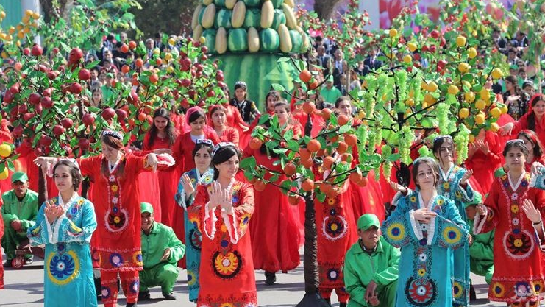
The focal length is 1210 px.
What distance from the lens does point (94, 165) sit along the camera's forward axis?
8542 mm

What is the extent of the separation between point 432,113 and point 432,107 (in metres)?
0.06

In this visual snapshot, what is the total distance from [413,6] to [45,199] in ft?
30.9

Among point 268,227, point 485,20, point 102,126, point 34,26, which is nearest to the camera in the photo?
point 102,126

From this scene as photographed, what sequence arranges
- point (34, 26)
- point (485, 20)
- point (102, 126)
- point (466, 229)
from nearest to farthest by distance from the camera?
point (466, 229)
point (102, 126)
point (34, 26)
point (485, 20)

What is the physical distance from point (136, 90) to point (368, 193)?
233cm

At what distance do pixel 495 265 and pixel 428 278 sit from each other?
4.38 feet

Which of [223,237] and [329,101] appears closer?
[223,237]

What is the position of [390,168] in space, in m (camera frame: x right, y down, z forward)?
(0.74, 0.09, 7.60)

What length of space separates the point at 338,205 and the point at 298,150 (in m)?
1.48

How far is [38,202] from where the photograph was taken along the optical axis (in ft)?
34.5

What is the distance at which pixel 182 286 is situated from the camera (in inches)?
403

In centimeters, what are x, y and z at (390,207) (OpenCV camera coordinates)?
(78, 36, 796)

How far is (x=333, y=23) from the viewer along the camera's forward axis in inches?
770

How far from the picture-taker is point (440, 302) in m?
7.00

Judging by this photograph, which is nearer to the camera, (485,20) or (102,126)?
(102,126)

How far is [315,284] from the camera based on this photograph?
318 inches

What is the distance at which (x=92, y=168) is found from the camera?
855cm

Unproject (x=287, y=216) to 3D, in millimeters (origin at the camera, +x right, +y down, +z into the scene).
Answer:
(132, 542, 10339)

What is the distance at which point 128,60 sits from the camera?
11.4m

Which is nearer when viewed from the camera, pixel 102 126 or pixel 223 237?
pixel 223 237

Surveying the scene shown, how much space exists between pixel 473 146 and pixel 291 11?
7.33 metres

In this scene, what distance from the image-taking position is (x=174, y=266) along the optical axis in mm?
9523
